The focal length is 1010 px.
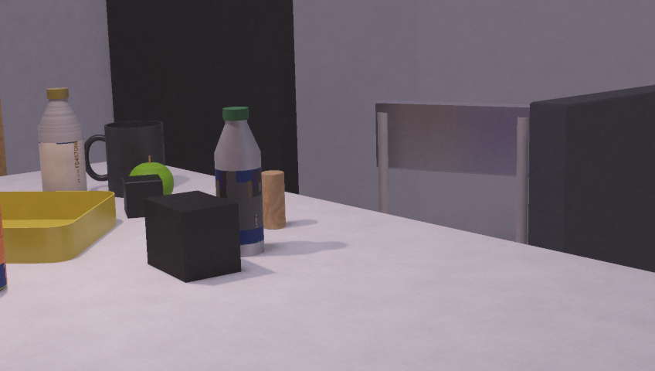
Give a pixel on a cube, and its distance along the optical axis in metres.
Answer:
(140, 191), 1.397 metres

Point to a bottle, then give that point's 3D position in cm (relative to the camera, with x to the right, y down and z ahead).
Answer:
(241, 178), at (-10.0, -0.8, 116.2)

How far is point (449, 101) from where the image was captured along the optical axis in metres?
4.61

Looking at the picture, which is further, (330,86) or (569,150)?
(330,86)

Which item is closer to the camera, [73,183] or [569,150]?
[73,183]

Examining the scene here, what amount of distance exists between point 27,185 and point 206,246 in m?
0.69

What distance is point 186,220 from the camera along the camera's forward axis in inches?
42.13

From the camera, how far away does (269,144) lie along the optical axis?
8.068 feet

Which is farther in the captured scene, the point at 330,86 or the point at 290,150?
the point at 330,86

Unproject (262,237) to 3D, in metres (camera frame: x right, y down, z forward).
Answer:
(-0.077, 0.062, 1.194)

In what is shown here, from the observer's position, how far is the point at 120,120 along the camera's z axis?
9.929 ft

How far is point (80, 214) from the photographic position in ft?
4.55

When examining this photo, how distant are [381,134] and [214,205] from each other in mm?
1594

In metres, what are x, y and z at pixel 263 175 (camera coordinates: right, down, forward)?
(-0.083, -0.013, 1.303)

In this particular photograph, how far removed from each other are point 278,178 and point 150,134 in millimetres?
321

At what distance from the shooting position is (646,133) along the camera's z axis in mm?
2325

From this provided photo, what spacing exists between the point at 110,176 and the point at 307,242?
0.45 m

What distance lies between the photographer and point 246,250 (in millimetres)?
1179

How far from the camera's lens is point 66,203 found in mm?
1386
